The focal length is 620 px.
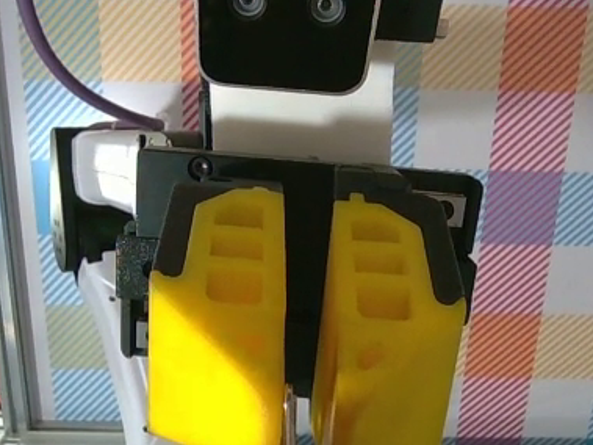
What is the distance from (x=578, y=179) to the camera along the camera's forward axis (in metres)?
0.721

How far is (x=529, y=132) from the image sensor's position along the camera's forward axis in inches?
27.82

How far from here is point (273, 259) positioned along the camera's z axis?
4.81 inches

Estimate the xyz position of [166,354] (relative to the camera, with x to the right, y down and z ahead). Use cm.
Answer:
(-2.3, 2.4, 10.8)

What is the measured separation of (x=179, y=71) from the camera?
68.2 centimetres

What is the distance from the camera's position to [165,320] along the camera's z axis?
4.27 inches

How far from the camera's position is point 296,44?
0.151 metres

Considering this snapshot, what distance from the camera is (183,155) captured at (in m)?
0.163

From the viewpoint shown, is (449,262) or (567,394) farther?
(567,394)

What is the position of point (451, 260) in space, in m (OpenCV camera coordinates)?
(0.032, 0.008, 0.128)

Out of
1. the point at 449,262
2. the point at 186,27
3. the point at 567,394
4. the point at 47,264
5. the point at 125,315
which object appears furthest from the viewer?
the point at 567,394

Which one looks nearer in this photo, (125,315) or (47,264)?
(125,315)

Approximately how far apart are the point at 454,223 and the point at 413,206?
36 mm

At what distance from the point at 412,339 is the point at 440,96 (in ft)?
2.047

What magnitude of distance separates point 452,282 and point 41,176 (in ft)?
2.196

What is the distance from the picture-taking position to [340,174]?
0.514 ft

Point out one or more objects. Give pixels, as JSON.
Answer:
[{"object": "keyring", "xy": [287, 434]}]

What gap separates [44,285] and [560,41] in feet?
2.130
